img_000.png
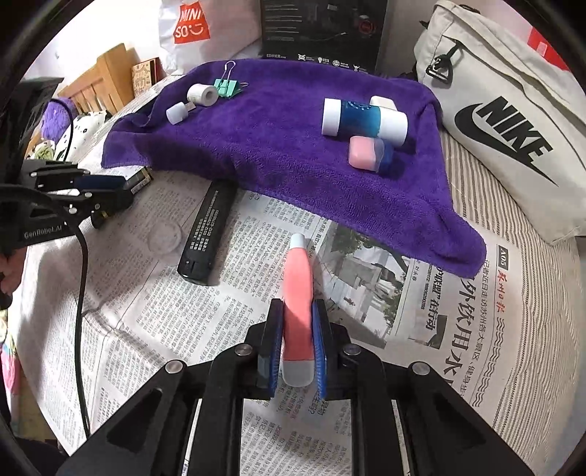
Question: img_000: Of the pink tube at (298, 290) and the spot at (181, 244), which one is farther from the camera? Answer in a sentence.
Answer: The spot at (181, 244) lies farther out.

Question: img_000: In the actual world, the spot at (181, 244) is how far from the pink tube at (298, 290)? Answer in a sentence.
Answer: They're about 8.9 cm apart.

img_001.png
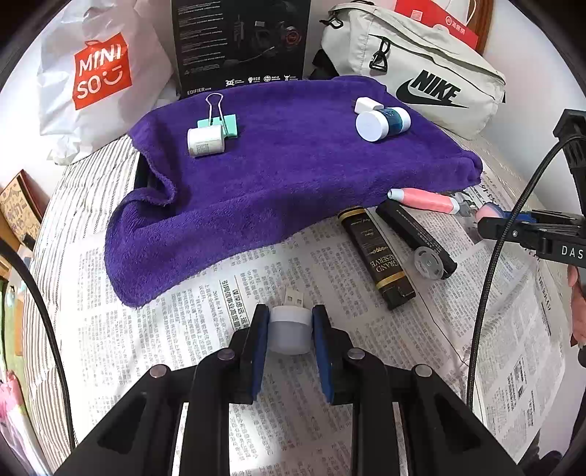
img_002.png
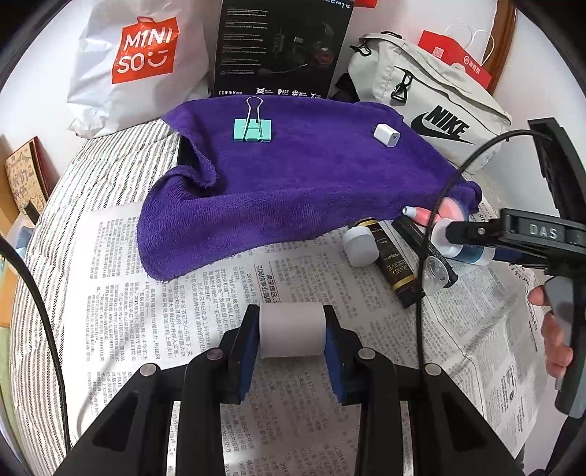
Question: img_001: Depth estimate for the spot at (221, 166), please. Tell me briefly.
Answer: Somewhere near 18.1 cm.

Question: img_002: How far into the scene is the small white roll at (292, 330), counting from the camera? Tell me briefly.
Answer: 9.6 cm from the camera.

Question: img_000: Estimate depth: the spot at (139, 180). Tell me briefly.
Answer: About 16.5 cm.

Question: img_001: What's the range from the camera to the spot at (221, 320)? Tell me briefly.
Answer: Around 12.3 cm.

